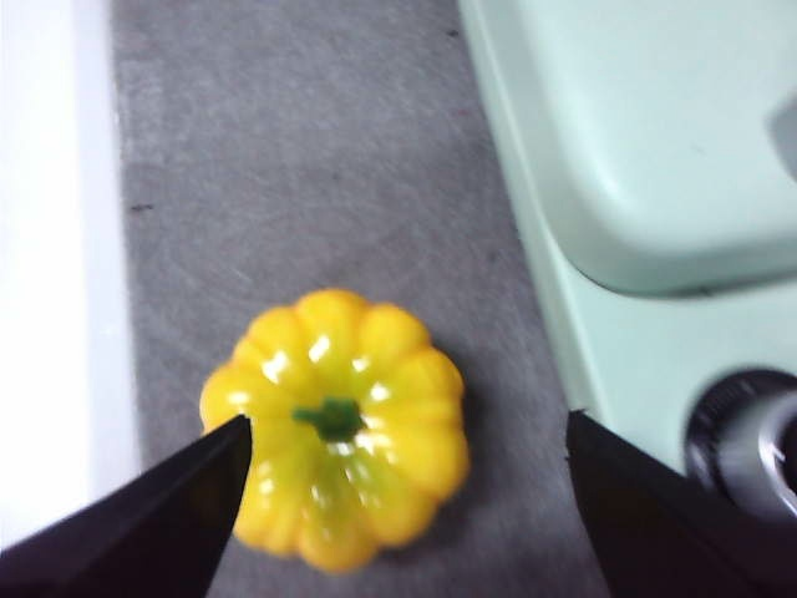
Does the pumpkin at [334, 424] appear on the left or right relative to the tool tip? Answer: left
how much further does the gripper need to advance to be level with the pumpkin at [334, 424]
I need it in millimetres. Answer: 28 mm
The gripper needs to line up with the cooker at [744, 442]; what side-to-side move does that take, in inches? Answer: right: 3.2 in
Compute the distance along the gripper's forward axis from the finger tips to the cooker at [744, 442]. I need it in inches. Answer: 0.5 in
